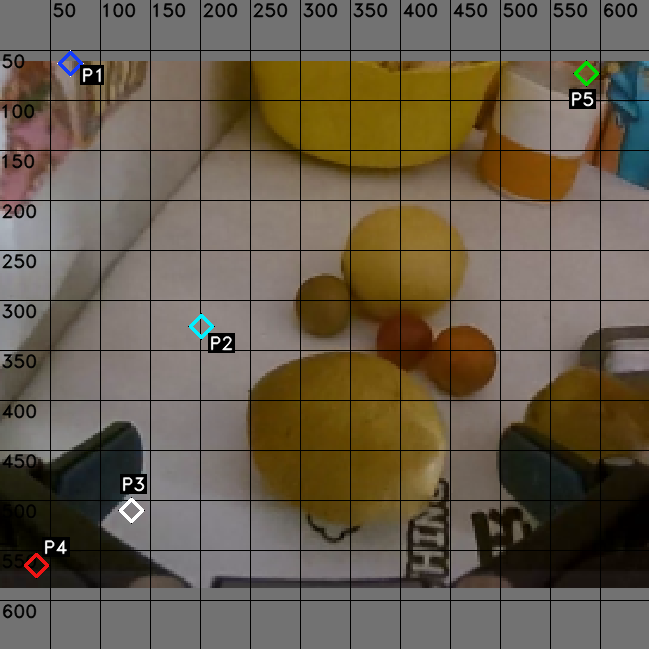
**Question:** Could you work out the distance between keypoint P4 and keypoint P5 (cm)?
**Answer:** 40.8 cm

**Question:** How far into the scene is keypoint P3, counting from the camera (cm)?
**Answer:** 17.2 cm

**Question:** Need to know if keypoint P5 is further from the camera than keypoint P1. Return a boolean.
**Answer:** True

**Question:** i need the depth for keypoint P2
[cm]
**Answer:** 24.7 cm

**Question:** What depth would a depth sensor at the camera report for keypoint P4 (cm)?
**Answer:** 6.2 cm

